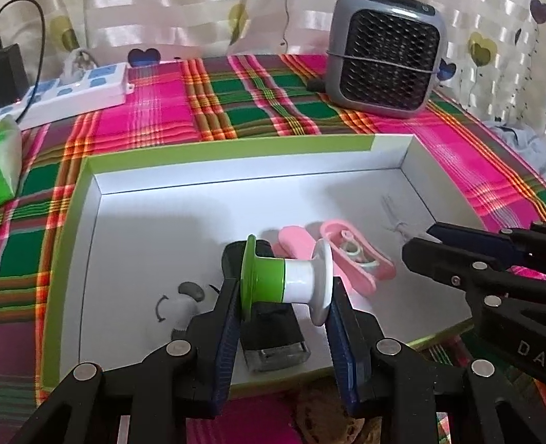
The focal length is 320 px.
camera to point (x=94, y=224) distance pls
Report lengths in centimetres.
18.3

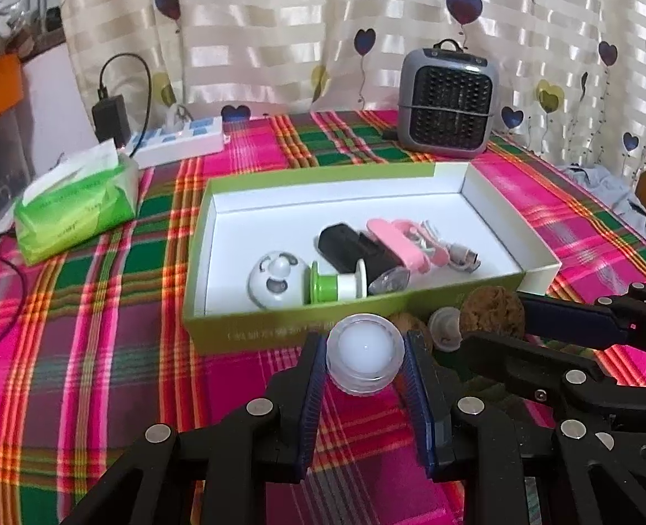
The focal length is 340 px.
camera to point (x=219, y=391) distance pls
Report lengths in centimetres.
17.1

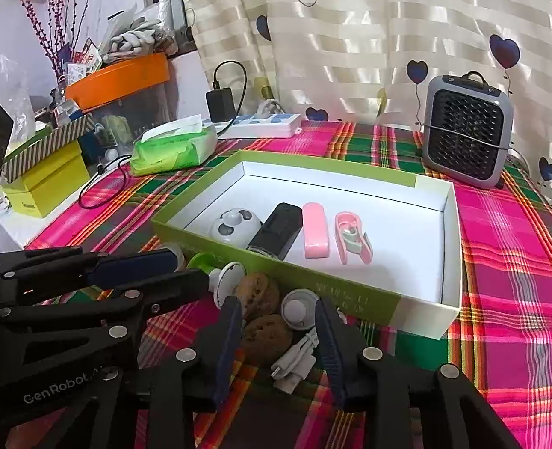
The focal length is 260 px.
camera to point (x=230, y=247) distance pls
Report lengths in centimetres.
17.3

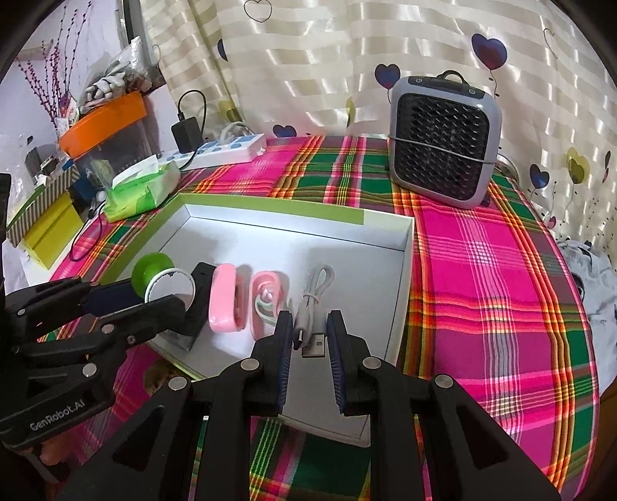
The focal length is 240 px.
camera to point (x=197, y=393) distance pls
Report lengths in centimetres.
6.6

